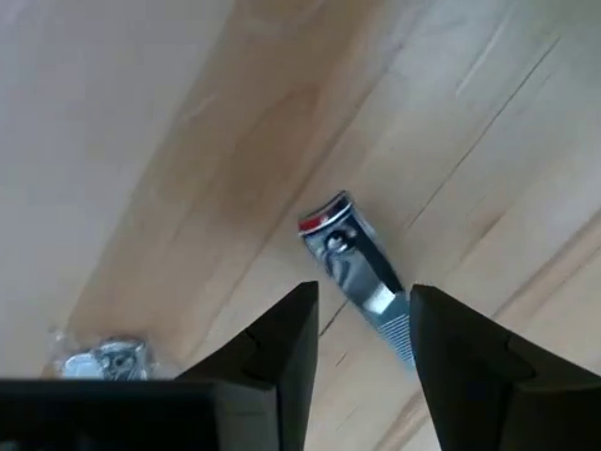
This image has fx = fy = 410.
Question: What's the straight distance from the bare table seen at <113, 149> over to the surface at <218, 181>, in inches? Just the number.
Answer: 1.0

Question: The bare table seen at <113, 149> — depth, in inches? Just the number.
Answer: 3.9

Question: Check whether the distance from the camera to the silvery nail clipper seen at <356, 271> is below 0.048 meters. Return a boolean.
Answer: False

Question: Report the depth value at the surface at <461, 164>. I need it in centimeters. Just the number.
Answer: 10.4

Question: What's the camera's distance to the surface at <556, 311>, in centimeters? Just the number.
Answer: 13.0

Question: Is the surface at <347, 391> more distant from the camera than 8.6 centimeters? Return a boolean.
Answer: True

